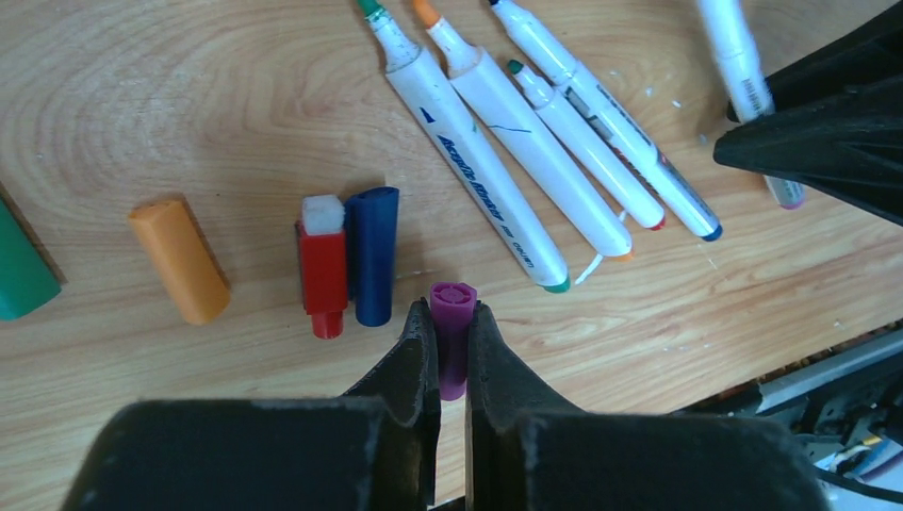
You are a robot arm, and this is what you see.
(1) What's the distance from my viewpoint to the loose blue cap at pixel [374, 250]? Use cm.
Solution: around 12.9 cm
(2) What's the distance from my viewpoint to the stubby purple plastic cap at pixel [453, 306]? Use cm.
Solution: around 12.1 cm
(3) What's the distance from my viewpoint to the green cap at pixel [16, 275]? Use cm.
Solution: around 10.0 cm
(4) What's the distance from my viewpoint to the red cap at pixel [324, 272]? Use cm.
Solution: around 12.2 cm
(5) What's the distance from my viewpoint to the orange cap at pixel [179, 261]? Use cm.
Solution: around 11.1 cm
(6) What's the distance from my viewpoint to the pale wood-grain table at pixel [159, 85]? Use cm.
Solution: around 10.2 cm
